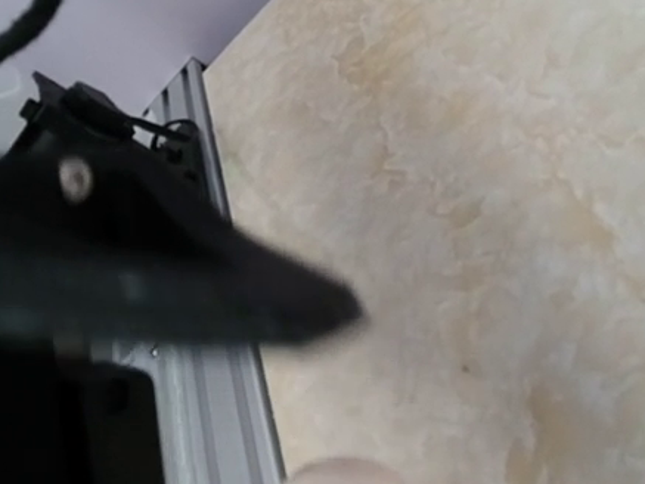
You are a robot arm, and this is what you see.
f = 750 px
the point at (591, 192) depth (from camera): 308 millimeters.
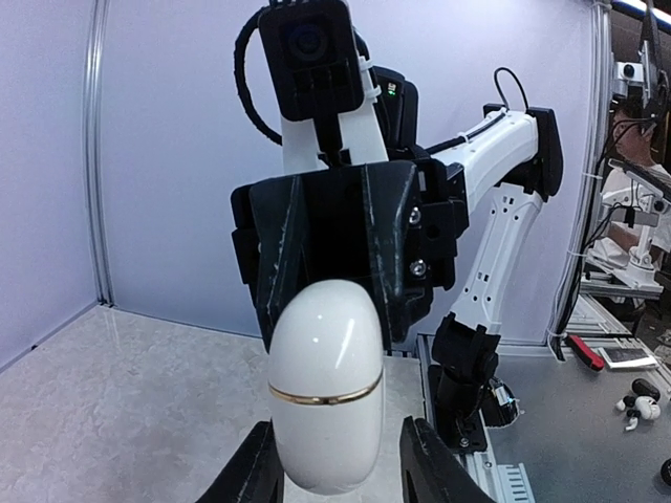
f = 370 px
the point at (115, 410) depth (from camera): 437 millimeters.
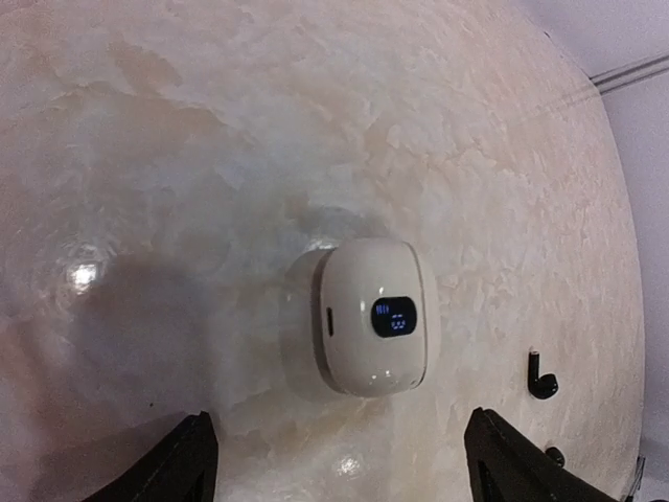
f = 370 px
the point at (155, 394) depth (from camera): 91 millimeters.
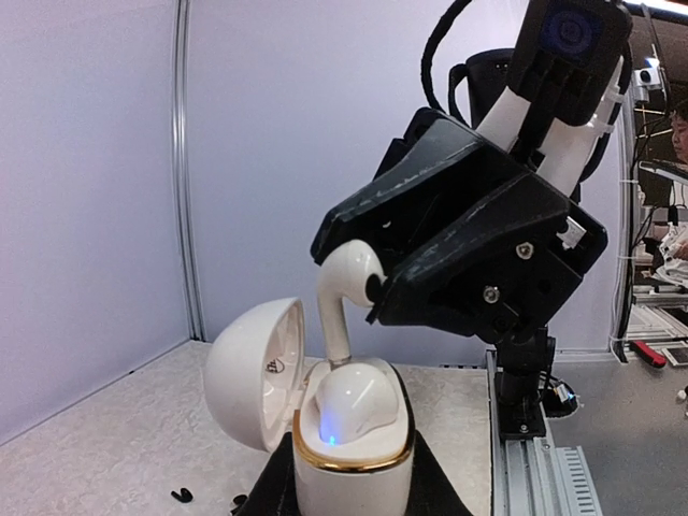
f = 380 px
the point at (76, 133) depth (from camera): 593 millimeters.
